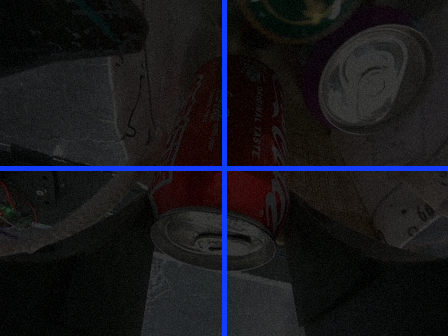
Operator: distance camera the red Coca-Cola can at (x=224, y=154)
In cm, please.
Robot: About 10.7cm
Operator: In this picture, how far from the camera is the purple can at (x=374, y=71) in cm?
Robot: About 13.1cm
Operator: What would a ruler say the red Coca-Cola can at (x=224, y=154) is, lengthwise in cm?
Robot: About 11.6cm
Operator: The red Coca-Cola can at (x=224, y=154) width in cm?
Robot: About 5.8cm
